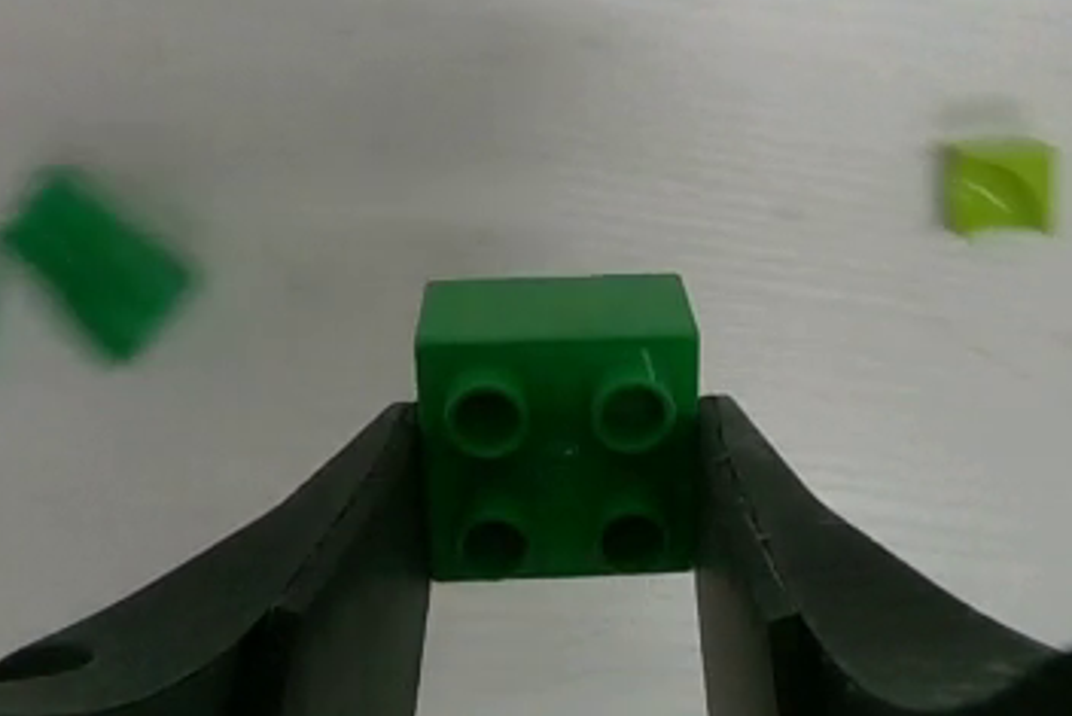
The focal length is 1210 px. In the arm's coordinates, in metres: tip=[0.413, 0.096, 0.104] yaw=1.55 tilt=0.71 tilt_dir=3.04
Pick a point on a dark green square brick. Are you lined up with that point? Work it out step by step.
Dark green square brick: at (558, 382)
Going straight down, the gripper lands at: (566, 426)
Error right in the image ≈ -0.001 m
Error up in the image ≈ 0.010 m
Image right, in the arm's axes = (cos(yaw), sin(yaw)) = (cos(1.55), sin(1.55)) = (0.021, 1.000)
Image up, in the arm's axes = (-sin(yaw), cos(yaw)) = (-1.000, 0.021)
Move = error right · image right + error up · image up = -0.001 · (0.021, 1.000) + 0.010 · (-1.000, 0.021) = (-0.010, -0.001) m
New position = tip + move = (0.413, 0.096) + (-0.010, -0.001) = (0.403, 0.095) m
Length of the move = √((-0.010)² + (-0.001)²) = 0.010 m
Lined up (within 0.02 m)? 0.010 < 0.02, so yes
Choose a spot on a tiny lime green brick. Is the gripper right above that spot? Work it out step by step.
Tiny lime green brick: at (1000, 184)
Going straight down, the gripper lands at: (566, 426)
Error right in the image ≈ 0.080 m
Error up in the image ≈ 0.023 m
Image right, in the arm's axes = (cos(yaw), sin(yaw)) = (cos(1.55), sin(1.55)) = (0.021, 1.000)
Image up, in the arm's axes = (-sin(yaw), cos(yaw)) = (-1.000, 0.021)
Move = error right · image right + error up · image up = 0.080 · (0.021, 1.000) + 0.023 · (-1.000, 0.021) = (-0.021, 0.080) m
New position = tip + move = (0.413, 0.096) + (-0.021, 0.080) = (0.392, 0.176) m
Length of the move = √((-0.021)² + 0.080²) = 0.083 m
Lined up (within 0.02 m)? 0.083 ≥ 0.02, so no
